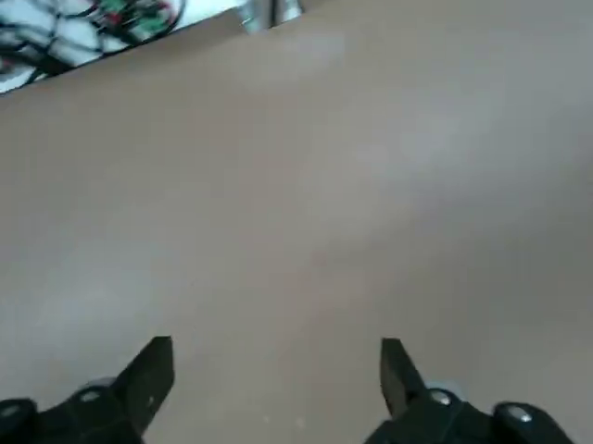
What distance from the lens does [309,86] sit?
465 millimetres

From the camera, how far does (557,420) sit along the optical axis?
1.583 feet

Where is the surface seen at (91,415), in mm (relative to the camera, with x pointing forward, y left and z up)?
(88, 51, -47)

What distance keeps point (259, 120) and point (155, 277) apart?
23.5 centimetres

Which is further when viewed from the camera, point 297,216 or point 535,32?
point 535,32

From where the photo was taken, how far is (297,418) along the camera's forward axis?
1.477ft

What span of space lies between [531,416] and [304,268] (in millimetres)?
373

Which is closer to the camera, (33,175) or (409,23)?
(33,175)

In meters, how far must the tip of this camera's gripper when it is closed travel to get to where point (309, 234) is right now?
0.307

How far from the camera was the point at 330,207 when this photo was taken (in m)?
0.463

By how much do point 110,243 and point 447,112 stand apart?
466 millimetres

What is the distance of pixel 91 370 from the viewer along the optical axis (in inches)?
16.88

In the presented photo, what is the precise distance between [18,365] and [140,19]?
43.7 cm

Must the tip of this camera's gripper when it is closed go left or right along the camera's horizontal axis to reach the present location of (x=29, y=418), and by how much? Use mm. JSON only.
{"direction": "left", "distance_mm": 61}

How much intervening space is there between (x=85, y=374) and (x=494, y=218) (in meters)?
0.557

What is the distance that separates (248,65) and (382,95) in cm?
17.8

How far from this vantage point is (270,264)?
453mm

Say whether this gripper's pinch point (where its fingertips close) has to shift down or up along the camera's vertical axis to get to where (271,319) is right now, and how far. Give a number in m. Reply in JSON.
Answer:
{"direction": "down", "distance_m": 0.066}

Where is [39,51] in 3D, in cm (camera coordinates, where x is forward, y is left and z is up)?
(41.9, 30.4, 20.7)

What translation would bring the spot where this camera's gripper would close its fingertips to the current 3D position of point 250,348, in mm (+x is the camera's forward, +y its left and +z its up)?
(292, 51, -101)

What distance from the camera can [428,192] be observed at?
476 millimetres

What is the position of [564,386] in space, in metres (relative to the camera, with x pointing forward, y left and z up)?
(0.485, -0.363, -0.217)

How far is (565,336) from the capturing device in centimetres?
48.8

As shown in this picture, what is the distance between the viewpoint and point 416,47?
48.2cm
